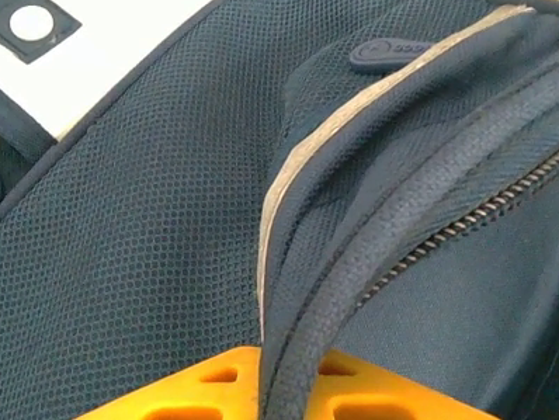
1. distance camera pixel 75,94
17 cm
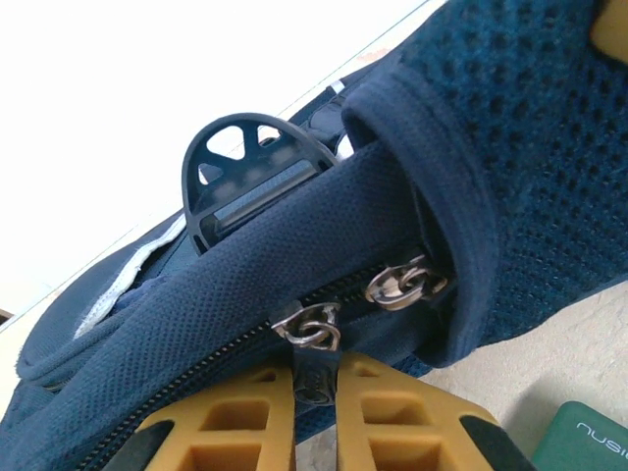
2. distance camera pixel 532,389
20 cm
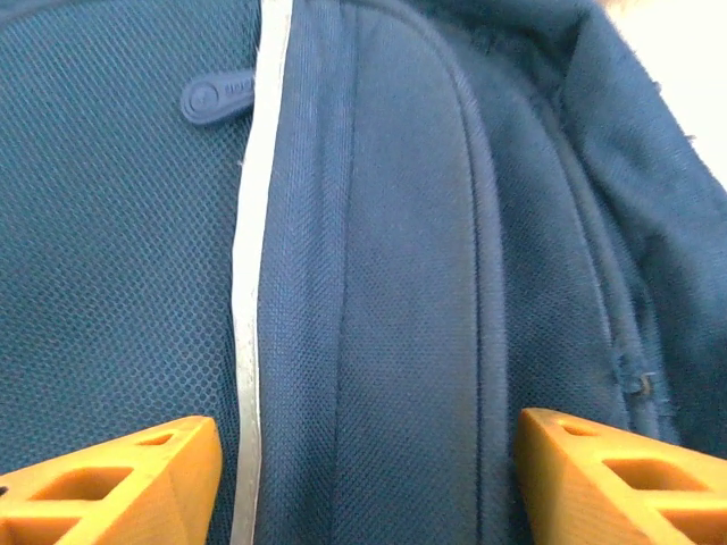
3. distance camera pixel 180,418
9 cm
